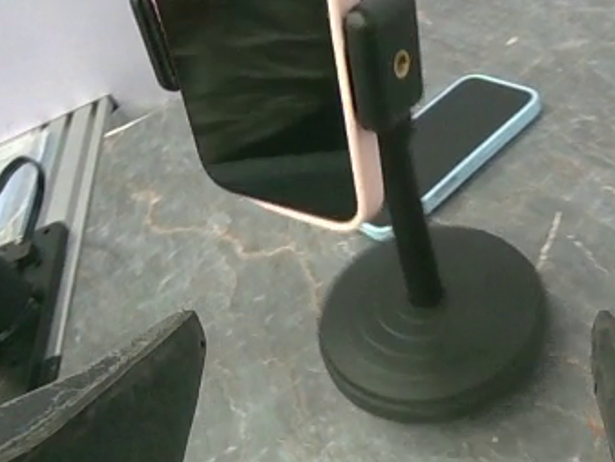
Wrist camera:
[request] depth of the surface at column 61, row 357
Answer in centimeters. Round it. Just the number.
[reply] 50
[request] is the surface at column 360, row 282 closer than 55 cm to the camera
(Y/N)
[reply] Y
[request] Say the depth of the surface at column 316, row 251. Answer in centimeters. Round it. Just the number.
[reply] 46
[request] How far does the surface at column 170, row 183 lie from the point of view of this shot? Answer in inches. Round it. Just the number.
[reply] 24
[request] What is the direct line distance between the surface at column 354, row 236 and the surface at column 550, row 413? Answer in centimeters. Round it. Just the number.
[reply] 18
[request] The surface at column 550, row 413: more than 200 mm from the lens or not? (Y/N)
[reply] Y
